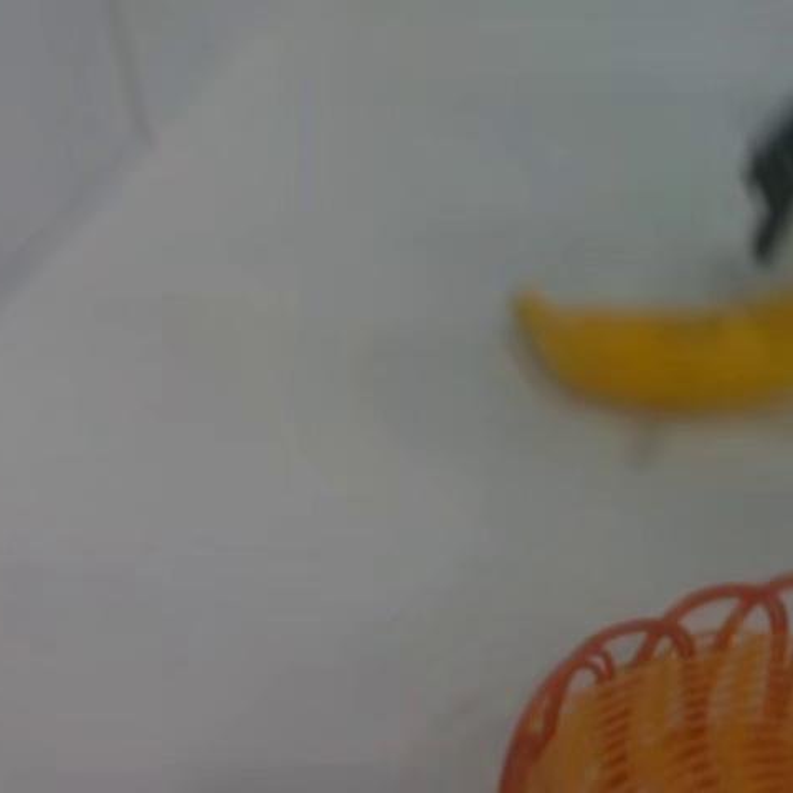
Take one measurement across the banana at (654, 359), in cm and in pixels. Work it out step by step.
Real size: about 4.1 cm
Edges: (654, 313), (655, 410)
Apparent size = sqrt((655 - 654)^2 + (410 - 313)^2) = 97 px
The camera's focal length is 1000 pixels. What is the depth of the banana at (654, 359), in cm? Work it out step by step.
Distance = focal length * real size / apparent size = 1000 * 4.1 / 97 = 42.3 cm
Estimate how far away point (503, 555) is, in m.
0.368
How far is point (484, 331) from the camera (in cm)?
45.7
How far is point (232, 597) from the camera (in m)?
0.372
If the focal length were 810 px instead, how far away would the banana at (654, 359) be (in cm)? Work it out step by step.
Distance = focal length * real size / apparent size = 810 * 4.1 / 97 = 34.2 cm
